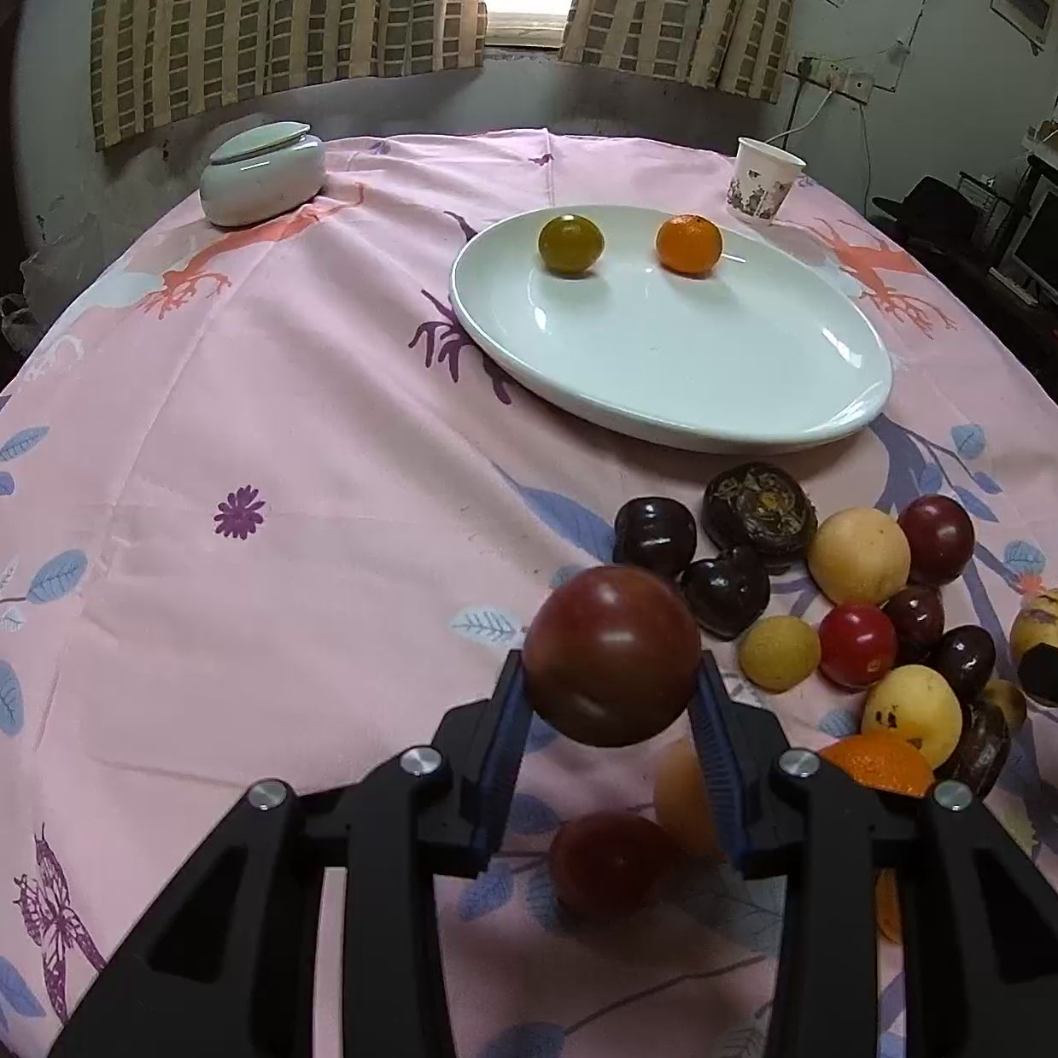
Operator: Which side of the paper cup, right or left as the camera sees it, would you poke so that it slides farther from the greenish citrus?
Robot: left
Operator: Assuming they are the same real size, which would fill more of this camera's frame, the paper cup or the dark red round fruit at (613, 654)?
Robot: the dark red round fruit
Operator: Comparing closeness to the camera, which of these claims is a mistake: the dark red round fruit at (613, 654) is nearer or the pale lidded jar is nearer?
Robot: the pale lidded jar is nearer
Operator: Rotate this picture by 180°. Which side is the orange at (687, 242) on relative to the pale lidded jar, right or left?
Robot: left
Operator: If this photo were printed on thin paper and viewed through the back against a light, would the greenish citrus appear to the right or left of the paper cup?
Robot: right
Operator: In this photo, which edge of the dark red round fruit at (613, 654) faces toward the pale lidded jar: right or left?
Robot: left
